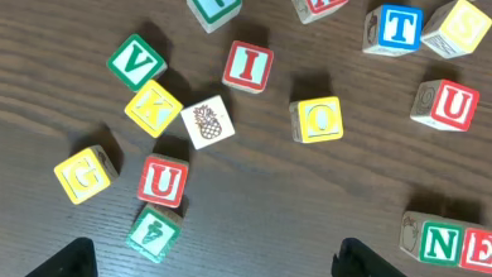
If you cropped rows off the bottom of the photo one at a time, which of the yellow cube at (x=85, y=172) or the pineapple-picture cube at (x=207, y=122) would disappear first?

the yellow cube

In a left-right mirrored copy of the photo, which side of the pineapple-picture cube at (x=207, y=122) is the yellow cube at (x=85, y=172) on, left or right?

right

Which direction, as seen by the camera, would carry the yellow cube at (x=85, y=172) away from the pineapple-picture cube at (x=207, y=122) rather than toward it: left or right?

left

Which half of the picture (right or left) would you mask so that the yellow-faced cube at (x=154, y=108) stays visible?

right

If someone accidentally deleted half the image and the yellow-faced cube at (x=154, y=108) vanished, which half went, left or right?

left

